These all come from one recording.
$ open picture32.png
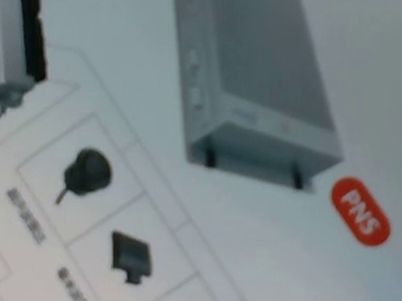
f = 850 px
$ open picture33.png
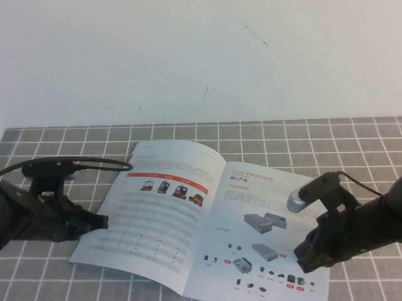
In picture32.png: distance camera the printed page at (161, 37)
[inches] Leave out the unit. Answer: 6
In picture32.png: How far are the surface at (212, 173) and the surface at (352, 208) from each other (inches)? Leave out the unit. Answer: 1
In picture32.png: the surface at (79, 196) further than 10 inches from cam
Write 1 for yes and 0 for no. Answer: 0
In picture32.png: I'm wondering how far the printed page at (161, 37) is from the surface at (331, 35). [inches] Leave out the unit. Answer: 1
